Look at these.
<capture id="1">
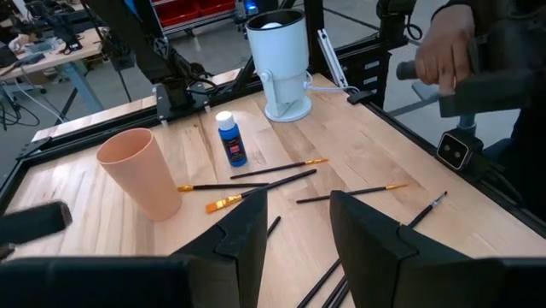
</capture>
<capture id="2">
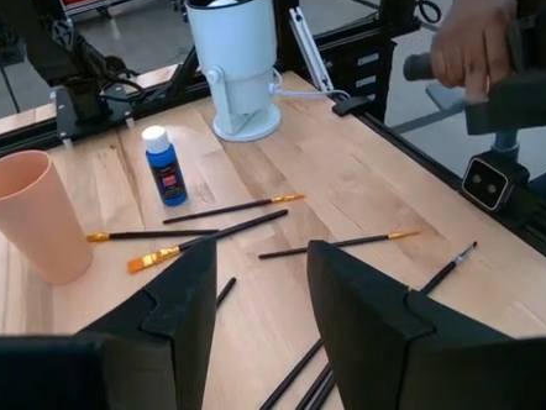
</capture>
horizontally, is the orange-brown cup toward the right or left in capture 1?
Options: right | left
left
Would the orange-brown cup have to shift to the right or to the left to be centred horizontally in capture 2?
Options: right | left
right
